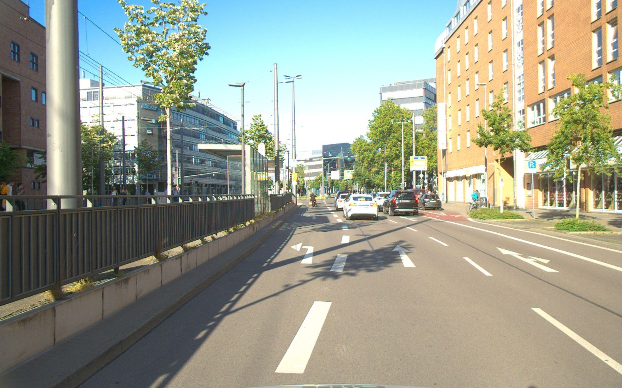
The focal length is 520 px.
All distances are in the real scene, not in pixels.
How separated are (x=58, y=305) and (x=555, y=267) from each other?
9.94 m

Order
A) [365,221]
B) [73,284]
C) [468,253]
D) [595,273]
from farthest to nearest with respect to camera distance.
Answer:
1. [365,221]
2. [468,253]
3. [595,273]
4. [73,284]

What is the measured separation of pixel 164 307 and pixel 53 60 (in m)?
3.00

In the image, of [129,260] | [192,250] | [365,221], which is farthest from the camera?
[365,221]

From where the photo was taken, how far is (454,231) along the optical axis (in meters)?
21.8

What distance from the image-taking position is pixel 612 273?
35.4 ft

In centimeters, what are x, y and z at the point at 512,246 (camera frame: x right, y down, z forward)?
(600, 161, 1601)

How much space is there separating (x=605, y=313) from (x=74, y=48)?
735cm

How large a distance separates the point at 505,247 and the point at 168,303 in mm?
11491

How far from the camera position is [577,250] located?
15.0 meters

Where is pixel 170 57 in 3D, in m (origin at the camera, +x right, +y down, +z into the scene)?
(-3.19, -2.80, 11.50)

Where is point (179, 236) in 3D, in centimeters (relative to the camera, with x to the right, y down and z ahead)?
(-237, 75, 908)

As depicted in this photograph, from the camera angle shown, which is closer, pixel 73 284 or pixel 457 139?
pixel 73 284

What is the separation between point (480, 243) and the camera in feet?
54.8

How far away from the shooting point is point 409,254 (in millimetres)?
13377

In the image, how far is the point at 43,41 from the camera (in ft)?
18.3

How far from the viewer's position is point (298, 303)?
732 centimetres

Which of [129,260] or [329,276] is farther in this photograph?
[329,276]

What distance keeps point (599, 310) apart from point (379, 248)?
26.1 feet

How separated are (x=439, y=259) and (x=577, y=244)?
22.3 feet

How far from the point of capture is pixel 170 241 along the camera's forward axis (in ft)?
28.2

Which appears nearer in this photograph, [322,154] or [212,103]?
[212,103]

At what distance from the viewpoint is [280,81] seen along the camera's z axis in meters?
35.8
